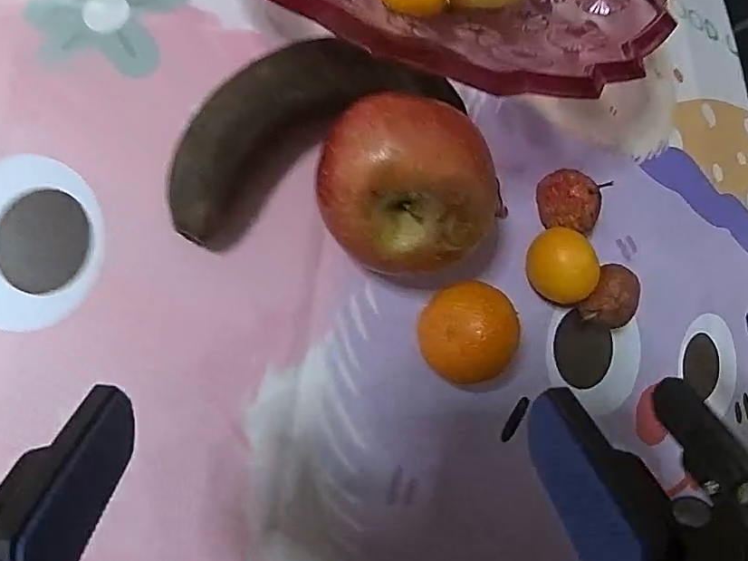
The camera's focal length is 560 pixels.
Interpolating halfway from the orange at pixel (471,320) toward the dark long fruit at pixel (305,82), is the new point to the left or right of where you started?
Answer:
Left
With a dark bar growing down from the image's top, would the orange at pixel (471,320) stay uncovered longer than the dark long fruit at pixel (305,82)?
Answer:
Yes
To shift a zoomed-in viewing window from the dark long fruit at pixel (305,82) over to the orange at pixel (471,320), would the window move right or left?
Answer:
Right
